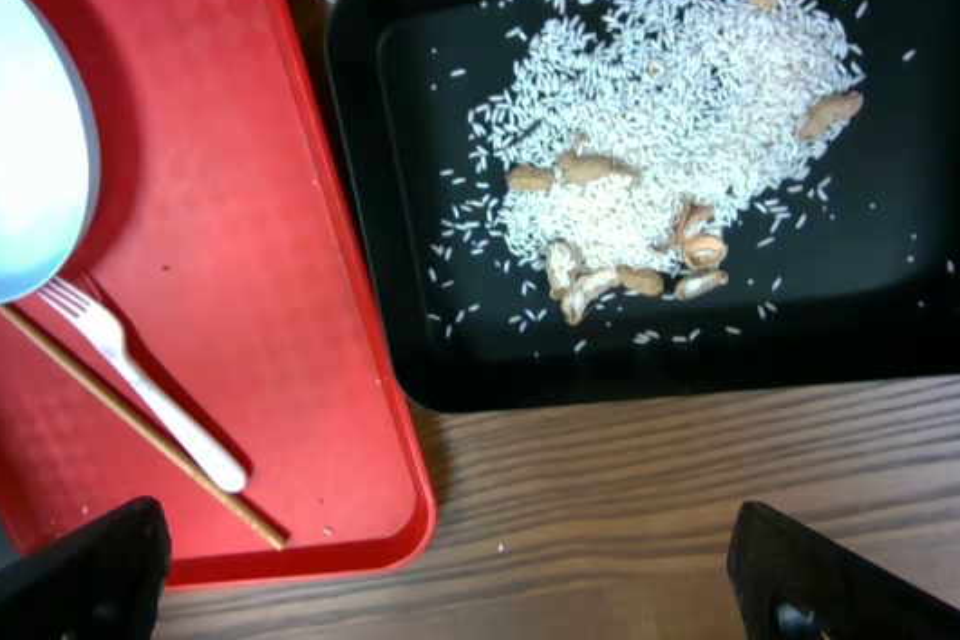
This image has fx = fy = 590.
jaw tips to the wooden chopstick forward along the tool axis:
23.4 cm
jaw tips to the black tray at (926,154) forward along the tool axis:
17.5 cm
lateral and vertical TCP move to the black tray:
right 19.6 cm, up 3.1 cm
the wooden chopstick horizontal offset from tool tip:
left 24.6 cm
